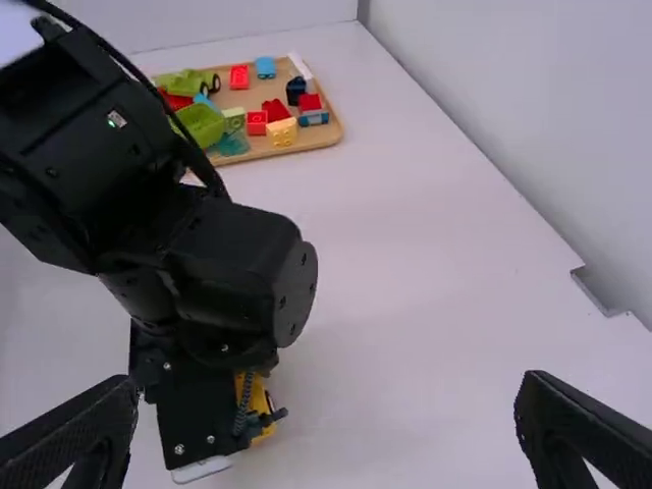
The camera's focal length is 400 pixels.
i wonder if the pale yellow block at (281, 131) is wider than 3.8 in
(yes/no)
No
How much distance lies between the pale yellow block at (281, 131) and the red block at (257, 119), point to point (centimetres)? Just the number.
5.6
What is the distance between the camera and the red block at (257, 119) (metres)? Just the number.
0.603
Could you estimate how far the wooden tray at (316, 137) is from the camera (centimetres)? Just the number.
61.4
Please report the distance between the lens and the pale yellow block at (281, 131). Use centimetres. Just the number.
57.5
